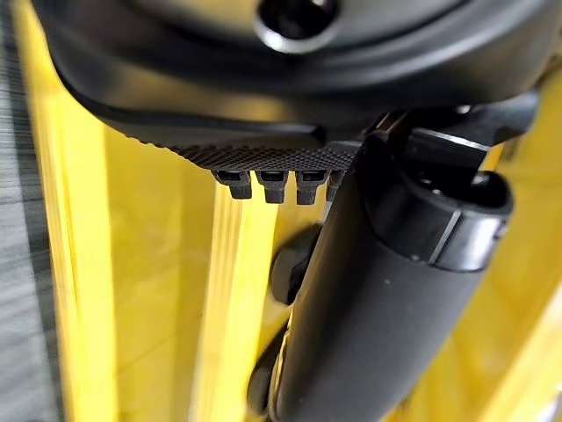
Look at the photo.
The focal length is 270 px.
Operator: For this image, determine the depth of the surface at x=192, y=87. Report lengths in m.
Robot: Maybe 0.051 meters.
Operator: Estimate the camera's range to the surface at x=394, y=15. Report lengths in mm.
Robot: About 42 millimeters from the camera.
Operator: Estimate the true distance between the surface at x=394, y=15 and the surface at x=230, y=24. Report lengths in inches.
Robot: Approximately 1.0 inches.
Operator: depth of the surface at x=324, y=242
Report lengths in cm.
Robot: Maybe 7.3 centimeters.
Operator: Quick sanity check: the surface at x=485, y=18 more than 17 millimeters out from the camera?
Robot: Yes.
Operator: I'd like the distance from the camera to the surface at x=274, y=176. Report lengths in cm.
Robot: Approximately 12.5 centimeters.
